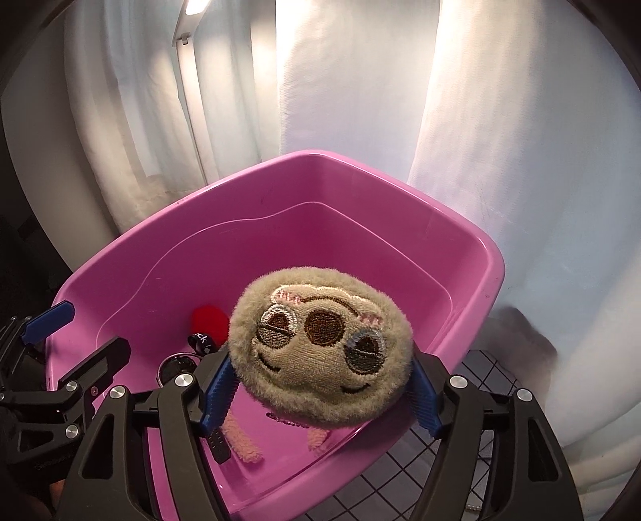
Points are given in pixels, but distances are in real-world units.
Euclidean distance pixel <165, 408> to pixel <407, 71>: 0.334 meters
viewer distance to pixel <207, 91>: 0.324 meters
pixel <433, 180> depth value: 0.200 meters
